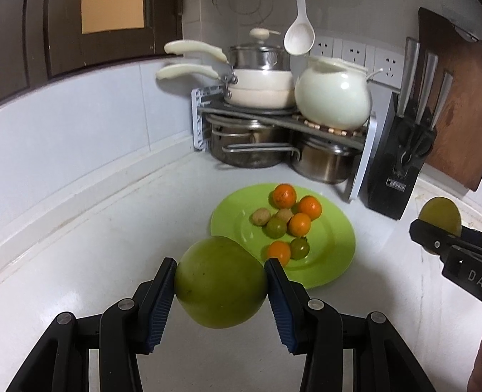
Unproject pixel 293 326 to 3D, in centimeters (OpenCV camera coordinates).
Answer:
(1.9, 4.4, 6.4)

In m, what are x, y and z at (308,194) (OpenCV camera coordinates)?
(0.123, -0.005, 0.389)

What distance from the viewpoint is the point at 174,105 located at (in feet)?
1.534

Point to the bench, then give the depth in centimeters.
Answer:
(80, 250), 26.8 centimeters

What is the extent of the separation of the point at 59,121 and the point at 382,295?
21.99 inches

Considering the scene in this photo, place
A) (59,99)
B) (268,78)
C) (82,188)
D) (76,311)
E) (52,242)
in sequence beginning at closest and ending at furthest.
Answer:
(76,311) < (59,99) < (52,242) < (82,188) < (268,78)

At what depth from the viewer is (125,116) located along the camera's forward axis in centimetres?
37.4

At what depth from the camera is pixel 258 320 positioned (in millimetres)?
213

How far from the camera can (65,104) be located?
0.256m

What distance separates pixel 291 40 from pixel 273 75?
9.9 cm

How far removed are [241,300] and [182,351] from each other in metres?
0.153

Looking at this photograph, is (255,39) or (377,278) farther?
(255,39)

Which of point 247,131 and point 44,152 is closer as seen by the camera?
point 44,152

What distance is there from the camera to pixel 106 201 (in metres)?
0.375

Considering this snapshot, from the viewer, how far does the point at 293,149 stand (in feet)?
1.470

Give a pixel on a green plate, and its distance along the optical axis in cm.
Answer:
(330, 264), 26.3 cm

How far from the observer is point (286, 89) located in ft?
1.366

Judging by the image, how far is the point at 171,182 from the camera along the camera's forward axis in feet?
1.440

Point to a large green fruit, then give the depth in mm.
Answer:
[220, 282], 89 mm

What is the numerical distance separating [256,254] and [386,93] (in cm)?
48.9
